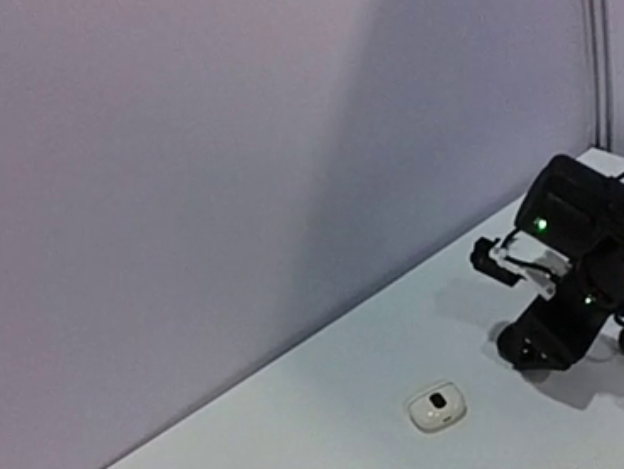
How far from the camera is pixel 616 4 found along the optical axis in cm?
77.3

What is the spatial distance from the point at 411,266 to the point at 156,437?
0.391 meters

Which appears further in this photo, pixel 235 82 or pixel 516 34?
pixel 516 34

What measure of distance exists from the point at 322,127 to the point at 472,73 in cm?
23.7

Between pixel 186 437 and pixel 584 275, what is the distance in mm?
439

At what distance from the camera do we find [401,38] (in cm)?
62.5

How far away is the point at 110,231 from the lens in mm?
515

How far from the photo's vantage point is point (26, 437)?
0.522m

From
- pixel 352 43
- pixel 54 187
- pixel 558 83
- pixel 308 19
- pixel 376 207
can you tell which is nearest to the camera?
pixel 54 187

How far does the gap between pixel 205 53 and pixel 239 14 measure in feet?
0.162

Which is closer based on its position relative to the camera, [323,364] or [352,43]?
[352,43]

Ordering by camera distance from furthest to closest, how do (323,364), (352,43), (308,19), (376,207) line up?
(376,207) > (323,364) > (352,43) > (308,19)

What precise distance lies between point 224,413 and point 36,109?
1.230 ft

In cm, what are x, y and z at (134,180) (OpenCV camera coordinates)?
(-16.2, -5.1, 51.2)

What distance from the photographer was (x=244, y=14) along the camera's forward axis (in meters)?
0.517

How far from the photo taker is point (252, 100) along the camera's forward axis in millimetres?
553

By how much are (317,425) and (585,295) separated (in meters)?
0.296

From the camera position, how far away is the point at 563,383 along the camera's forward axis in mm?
524

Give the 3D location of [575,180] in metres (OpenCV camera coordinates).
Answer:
(0.201, -0.044, 0.411)

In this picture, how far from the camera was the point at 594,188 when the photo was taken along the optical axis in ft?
1.331

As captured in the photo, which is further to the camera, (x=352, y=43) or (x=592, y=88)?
(x=592, y=88)

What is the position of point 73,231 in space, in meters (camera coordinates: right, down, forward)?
(-0.215, -0.006, 0.493)

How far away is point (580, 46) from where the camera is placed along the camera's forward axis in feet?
2.691
